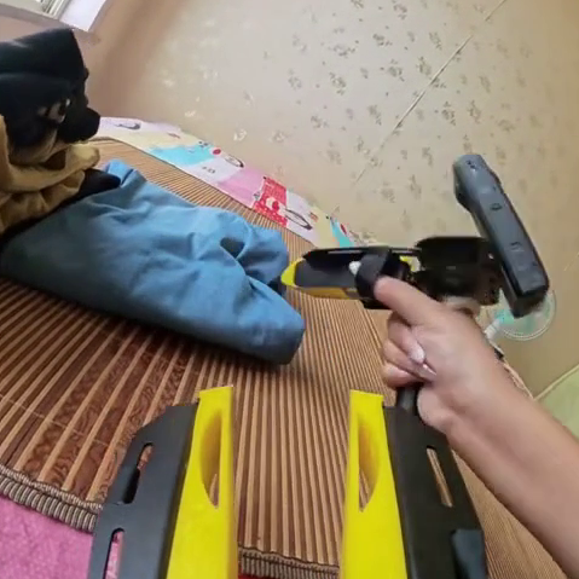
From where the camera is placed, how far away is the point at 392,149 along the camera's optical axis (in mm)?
1509

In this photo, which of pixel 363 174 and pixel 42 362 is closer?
pixel 42 362

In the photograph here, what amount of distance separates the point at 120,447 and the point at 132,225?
7.16 inches

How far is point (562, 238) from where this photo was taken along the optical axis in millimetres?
1569

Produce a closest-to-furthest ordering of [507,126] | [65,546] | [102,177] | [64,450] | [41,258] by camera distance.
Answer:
[65,546] < [64,450] < [41,258] < [102,177] < [507,126]

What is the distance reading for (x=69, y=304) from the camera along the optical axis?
0.793 ft

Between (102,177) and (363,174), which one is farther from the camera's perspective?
(363,174)

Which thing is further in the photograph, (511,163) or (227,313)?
(511,163)

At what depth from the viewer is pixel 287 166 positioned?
1547 millimetres

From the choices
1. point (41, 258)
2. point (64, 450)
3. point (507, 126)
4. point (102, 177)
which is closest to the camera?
point (64, 450)

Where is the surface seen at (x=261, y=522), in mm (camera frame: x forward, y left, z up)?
(167, 18, -134)

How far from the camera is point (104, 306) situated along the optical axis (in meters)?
0.248

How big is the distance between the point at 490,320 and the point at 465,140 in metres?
0.896

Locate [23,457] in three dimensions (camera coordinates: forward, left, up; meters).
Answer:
(0.125, 0.135, -0.071)

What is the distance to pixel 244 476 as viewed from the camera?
0.632ft

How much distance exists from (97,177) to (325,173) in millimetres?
1334

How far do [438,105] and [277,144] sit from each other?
74.3 cm

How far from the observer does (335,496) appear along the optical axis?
0.219 m

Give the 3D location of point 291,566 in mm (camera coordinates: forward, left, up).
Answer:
(149, -1, -154)

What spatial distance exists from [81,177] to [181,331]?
0.664 ft

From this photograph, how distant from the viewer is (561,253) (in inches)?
62.76

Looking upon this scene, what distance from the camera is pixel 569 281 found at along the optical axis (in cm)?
163.2

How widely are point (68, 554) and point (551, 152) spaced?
2.147 m
